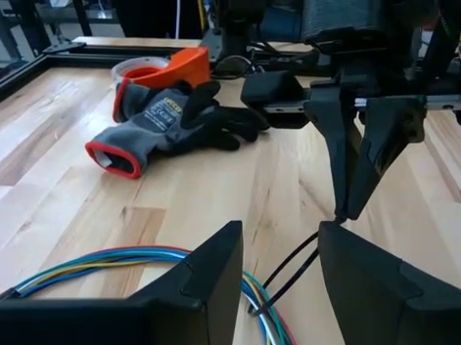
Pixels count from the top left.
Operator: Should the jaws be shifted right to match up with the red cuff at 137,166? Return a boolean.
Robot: false
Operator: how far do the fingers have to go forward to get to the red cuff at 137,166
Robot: ~251 millimetres
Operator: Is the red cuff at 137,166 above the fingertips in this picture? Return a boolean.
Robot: true
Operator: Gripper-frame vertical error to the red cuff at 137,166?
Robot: 56 millimetres down
